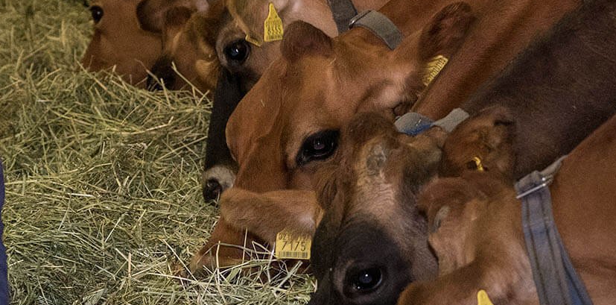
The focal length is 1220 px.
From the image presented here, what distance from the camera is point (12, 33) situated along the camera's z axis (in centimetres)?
736

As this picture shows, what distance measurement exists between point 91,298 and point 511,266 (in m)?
2.04

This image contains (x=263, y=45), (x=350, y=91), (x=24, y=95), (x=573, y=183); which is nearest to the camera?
(x=573, y=183)

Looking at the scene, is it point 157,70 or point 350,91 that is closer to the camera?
point 350,91

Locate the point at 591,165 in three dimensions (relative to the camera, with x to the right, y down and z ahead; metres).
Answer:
(0.61, 0.03, 2.64)

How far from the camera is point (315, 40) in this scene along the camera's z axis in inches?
172

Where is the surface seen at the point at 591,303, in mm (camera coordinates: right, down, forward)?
(591, 315, 2553)

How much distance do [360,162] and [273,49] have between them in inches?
80.7

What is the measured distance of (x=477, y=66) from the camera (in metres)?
3.79

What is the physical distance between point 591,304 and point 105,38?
16.5ft

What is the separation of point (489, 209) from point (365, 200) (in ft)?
1.70

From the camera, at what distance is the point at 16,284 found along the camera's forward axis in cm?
433

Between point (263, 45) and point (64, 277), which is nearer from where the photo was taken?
point (64, 277)

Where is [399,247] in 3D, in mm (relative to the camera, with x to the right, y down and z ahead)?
(233, 242, 3109)

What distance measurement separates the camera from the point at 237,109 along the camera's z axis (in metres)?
4.59

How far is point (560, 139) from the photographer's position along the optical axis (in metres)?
3.30

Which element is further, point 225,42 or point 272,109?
point 225,42

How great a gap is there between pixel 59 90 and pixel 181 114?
832 mm

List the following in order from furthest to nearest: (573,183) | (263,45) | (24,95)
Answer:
(24,95) > (263,45) > (573,183)

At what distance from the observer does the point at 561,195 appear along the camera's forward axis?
264 centimetres

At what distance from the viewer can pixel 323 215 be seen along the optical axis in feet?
10.9

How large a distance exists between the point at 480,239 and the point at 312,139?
1.60 meters

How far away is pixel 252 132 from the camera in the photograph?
444 centimetres
